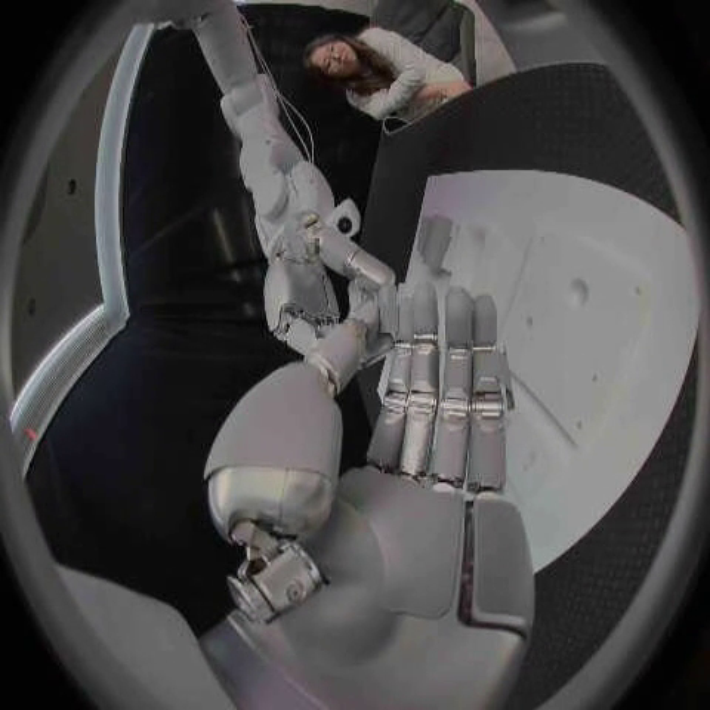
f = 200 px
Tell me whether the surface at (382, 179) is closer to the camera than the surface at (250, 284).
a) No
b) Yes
b

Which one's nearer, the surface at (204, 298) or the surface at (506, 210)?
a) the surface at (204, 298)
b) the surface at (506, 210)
b

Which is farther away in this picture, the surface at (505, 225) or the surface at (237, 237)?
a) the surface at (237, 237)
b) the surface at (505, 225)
a

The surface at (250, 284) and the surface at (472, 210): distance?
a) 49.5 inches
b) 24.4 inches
a

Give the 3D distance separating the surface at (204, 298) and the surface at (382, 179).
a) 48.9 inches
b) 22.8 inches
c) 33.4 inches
a

